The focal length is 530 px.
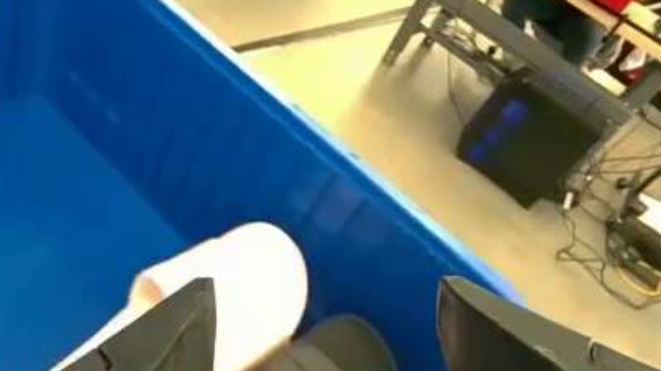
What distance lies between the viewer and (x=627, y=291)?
2.654 m

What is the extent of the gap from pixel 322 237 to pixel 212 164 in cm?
12.6

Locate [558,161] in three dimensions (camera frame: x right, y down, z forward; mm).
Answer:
(1072, -110, 2627)

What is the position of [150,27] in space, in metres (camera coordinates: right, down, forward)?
(-0.164, -0.143, 0.480)

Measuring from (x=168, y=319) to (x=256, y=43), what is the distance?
2.888 m

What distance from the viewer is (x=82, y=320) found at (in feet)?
1.420

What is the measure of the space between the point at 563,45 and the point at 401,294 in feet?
10.540

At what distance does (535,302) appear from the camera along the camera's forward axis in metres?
2.278

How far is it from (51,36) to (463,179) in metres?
2.388

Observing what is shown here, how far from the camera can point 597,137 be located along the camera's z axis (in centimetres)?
250.2

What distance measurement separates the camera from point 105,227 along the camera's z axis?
1.671ft

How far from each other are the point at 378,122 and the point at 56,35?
230.3 cm

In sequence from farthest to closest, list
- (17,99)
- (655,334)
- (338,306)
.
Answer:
(655,334), (17,99), (338,306)

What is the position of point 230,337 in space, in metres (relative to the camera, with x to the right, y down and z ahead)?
(-0.066, 0.100, 0.347)

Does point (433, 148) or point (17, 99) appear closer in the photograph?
point (17, 99)

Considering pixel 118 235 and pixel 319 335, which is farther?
pixel 118 235

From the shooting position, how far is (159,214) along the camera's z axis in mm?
544

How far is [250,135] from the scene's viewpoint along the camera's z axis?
17.84 inches

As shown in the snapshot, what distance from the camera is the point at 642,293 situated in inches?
106.32

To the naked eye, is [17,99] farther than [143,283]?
Yes

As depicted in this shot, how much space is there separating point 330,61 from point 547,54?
1.109 m

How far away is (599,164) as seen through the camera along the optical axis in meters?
3.227

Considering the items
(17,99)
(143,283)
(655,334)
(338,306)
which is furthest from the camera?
(655,334)
